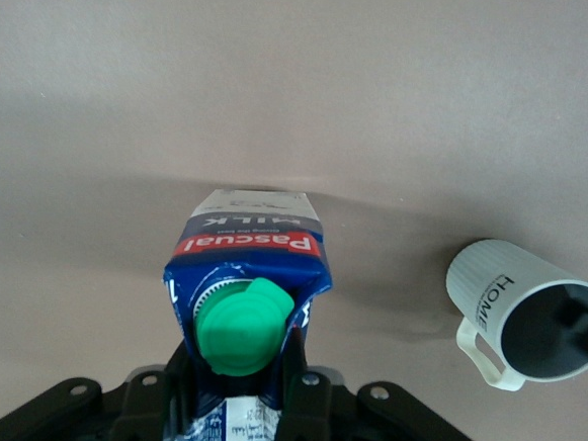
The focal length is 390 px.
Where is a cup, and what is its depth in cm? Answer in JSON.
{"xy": [512, 295], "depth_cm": 26.9}
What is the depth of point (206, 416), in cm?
13.5
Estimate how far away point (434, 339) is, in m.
0.383
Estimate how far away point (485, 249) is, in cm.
33.1
